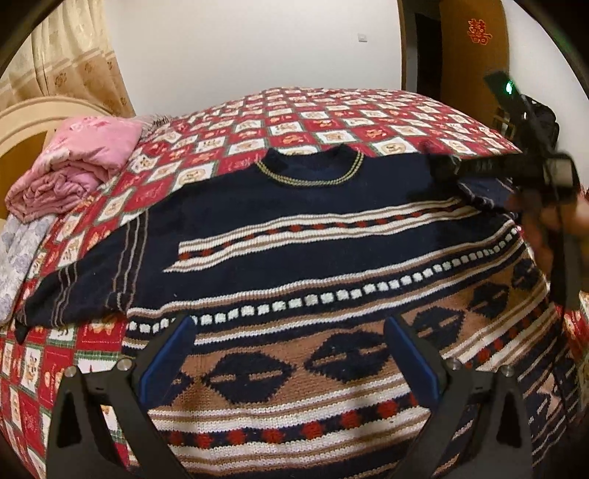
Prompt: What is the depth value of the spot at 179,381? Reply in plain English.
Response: Looking through the camera, the spot at 179,381 is about 5.2 inches away.

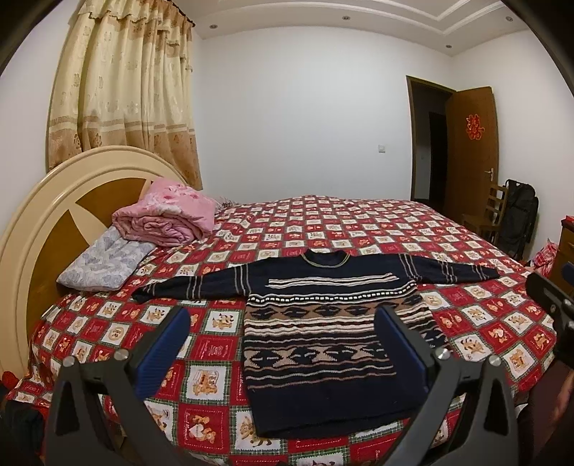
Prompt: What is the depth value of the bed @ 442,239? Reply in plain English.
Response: Looking through the camera, the bed @ 442,239 is about 32.6 inches away.

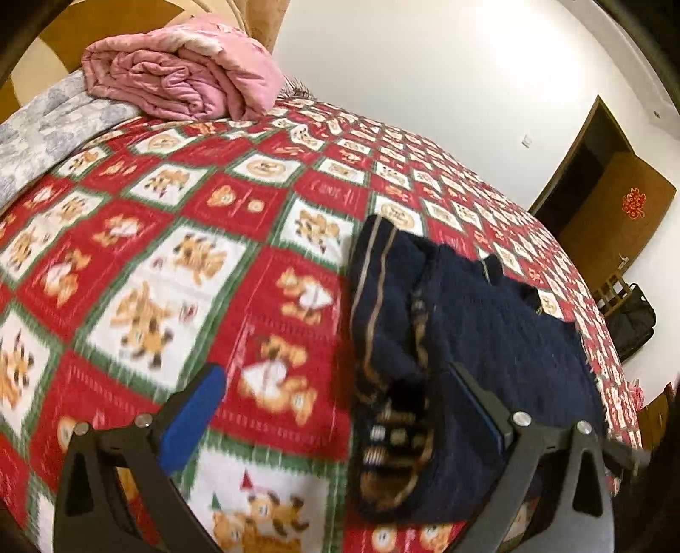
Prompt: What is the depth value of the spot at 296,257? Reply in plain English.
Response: Looking through the camera, the spot at 296,257 is about 9.0 inches away.

